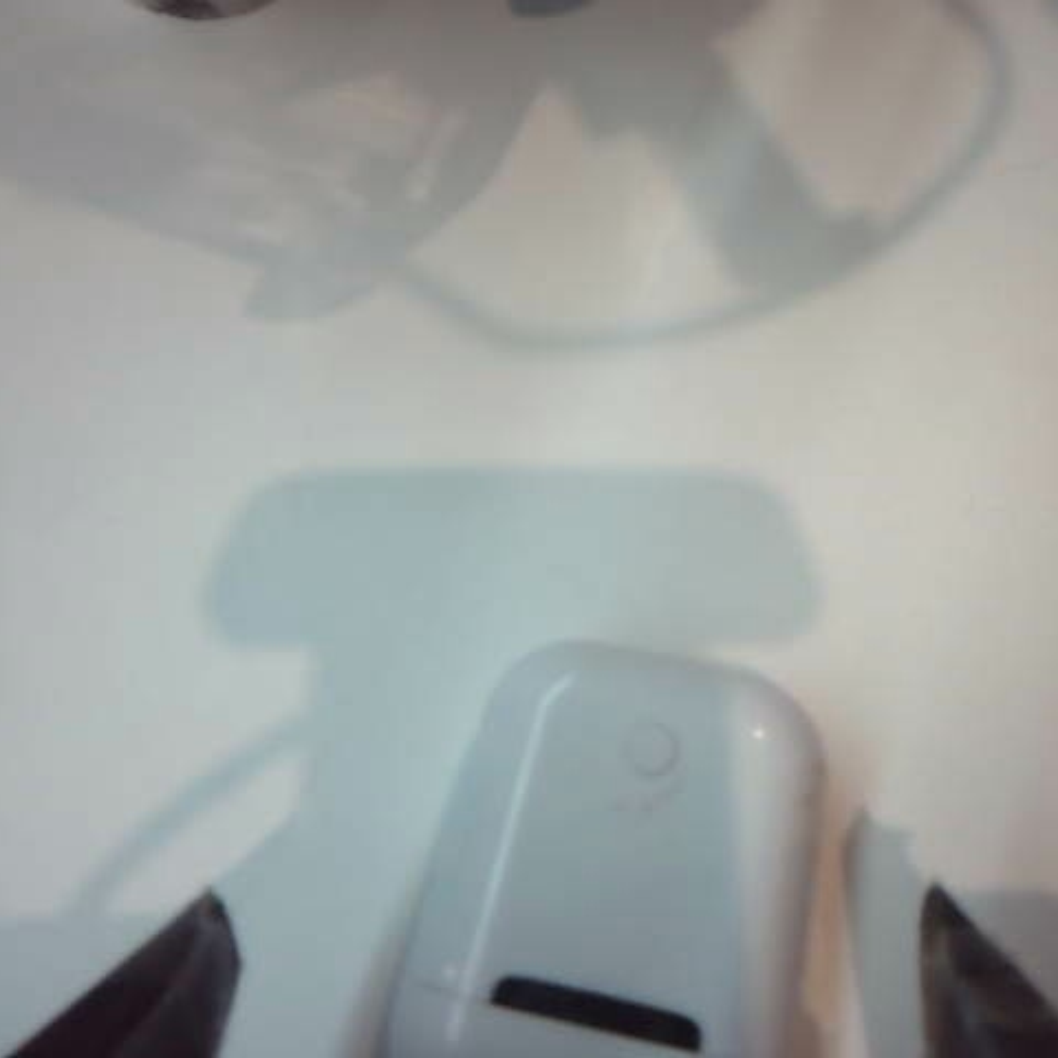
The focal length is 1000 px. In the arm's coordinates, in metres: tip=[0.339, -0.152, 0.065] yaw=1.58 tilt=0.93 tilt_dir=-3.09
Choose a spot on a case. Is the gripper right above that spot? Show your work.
Case: pixel (611, 847)
Going straight down, the gripper lands at: (585, 936)
Offset right in the image ≈ 0.002 m
Offset up in the image ≈ 0.009 m
Image right, in the arm's axes = (cos(yaw), sin(yaw)) = (cos(1.58), sin(1.58)) = (-0.009, 1.000)
Image up, in the arm's axes = (-sin(yaw), cos(yaw)) = (-1.000, -0.009)
Move = offset right × image right + offset up × image up = 0.002 × (-0.009, 1.000) + 0.009 × (-1.000, -0.009) = (-0.009, 0.002) m
Goal = tip + move = (0.339, -0.152) + (-0.009, 0.002) = (0.330, -0.150) m
Distance to move = √((-0.009)² + 0.002²) = 0.009 m
Lined up (within 0.02 m)? 0.009 < 0.02, so yes
